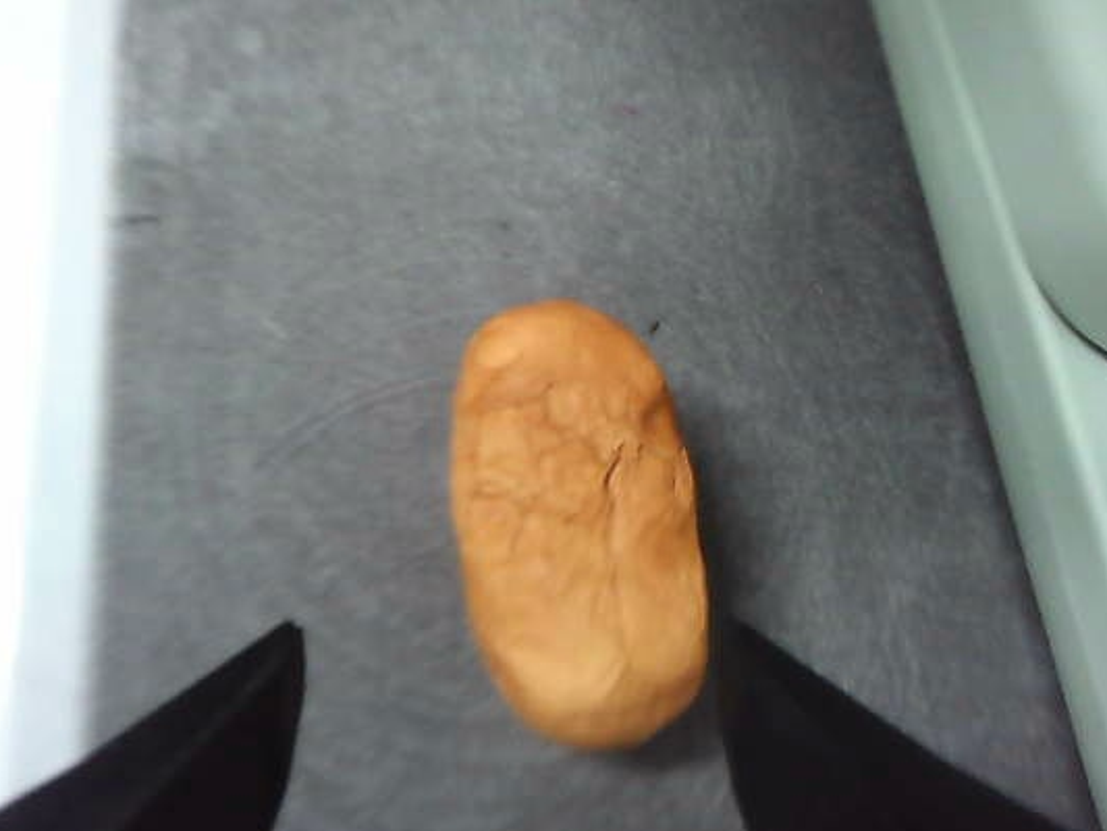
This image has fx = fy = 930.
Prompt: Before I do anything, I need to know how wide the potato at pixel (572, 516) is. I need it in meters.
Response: 0.047 m or so.

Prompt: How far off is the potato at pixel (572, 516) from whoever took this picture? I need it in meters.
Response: I'd say 0.182 m.

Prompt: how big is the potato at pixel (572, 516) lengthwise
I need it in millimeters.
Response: My estimate is 93 mm.

